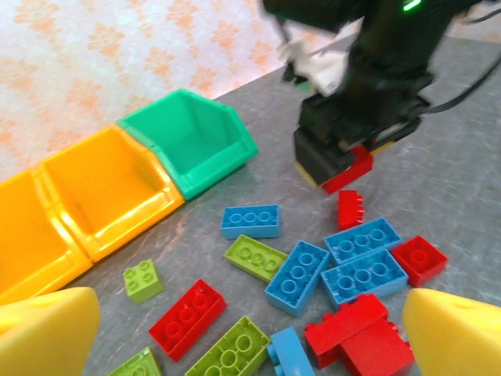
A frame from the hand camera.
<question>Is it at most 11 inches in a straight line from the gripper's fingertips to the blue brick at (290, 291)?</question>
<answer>yes</answer>
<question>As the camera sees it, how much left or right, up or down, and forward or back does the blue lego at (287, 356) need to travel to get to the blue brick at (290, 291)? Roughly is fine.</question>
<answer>0 inches right, 1 inch up and 2 inches forward</answer>
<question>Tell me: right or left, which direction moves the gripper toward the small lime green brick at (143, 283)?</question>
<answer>left</answer>
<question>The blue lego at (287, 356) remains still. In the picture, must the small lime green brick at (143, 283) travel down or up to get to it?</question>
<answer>down</answer>
